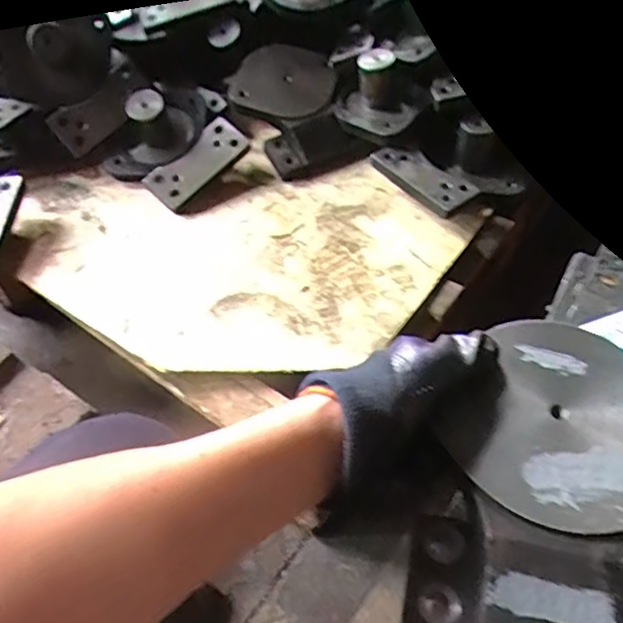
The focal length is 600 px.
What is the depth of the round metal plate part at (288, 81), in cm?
82.5
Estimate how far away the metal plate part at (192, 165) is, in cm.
78.5
